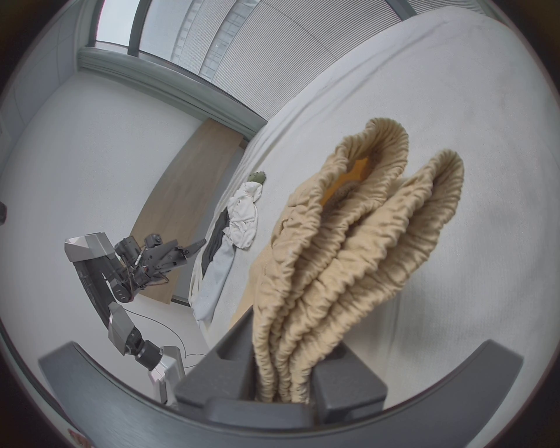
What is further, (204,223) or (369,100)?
(204,223)

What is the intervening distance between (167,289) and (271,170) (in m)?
0.924

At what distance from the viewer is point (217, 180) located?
1087 millimetres

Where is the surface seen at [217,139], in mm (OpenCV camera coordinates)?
(-536, -742, 1145)

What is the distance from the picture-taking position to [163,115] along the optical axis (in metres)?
0.943

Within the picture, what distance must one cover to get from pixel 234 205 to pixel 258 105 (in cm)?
113.0

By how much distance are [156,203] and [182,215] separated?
0.197 m

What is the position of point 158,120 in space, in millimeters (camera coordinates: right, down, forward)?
(-1042, -907, 915)

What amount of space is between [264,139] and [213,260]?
712 millimetres

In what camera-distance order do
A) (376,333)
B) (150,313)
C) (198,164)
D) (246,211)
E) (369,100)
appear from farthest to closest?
(198,164) > (150,313) > (246,211) > (369,100) > (376,333)

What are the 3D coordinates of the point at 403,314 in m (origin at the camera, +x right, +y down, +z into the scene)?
(0.108, 0.078, 0.095)

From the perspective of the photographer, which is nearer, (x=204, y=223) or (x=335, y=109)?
(x=335, y=109)

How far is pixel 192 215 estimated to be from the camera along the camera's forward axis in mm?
942

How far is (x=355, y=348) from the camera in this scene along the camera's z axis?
113 millimetres

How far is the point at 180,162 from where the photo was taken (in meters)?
0.951

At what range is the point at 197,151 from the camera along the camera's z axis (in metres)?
1.036

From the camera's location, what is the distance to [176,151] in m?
0.999

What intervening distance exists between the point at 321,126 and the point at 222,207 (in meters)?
0.715

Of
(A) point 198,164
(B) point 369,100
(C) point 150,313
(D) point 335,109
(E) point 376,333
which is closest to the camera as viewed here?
(E) point 376,333

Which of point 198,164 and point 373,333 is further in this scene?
point 198,164

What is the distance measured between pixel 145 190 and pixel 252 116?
102.4cm

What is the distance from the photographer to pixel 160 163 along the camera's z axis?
91.2 cm

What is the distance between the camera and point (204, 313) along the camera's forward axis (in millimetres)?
403
